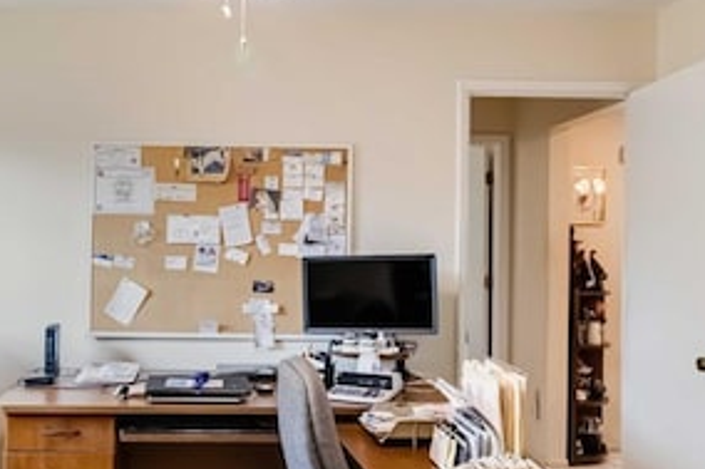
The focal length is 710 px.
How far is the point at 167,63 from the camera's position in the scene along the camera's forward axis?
3.19 m

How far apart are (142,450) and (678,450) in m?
2.20

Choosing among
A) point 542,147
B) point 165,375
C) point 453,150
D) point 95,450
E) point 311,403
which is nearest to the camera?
point 311,403

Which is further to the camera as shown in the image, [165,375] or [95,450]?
[165,375]

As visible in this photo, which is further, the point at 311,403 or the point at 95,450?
the point at 95,450

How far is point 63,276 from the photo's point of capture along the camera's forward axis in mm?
3050

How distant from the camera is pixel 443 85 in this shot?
3423 millimetres

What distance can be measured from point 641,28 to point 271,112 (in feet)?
5.69

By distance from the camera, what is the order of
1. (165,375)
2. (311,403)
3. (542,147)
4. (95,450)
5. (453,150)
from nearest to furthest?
(311,403) → (95,450) → (165,375) → (453,150) → (542,147)

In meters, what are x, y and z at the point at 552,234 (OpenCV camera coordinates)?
(1.19, 0.01, 4.77)

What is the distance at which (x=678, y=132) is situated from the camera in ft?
10.3

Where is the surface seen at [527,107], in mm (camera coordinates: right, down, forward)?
(1023, -767, 4720)

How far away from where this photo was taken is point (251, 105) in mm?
3247

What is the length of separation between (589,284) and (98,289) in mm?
3256

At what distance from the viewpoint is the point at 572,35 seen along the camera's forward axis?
11.6 feet

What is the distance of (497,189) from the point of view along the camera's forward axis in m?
4.76

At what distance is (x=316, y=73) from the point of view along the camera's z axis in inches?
130

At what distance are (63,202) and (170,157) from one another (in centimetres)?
53

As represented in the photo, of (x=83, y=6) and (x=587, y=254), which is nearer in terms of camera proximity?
(x=83, y=6)

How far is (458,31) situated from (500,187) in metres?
1.52

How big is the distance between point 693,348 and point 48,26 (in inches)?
118

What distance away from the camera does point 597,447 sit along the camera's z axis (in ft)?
16.3

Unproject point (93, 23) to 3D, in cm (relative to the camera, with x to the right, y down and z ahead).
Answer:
(-120, -97, 314)
